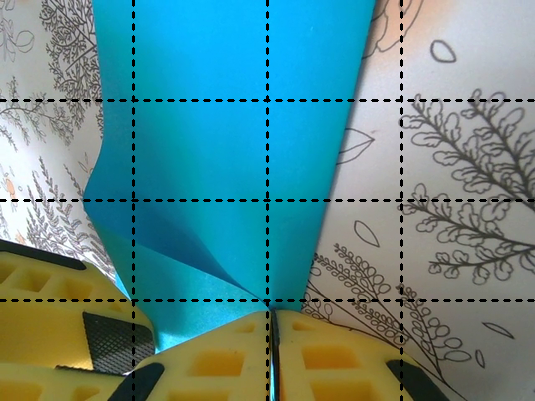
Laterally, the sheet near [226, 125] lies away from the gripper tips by 12 mm to the left.
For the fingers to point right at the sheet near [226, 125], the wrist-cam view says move up.
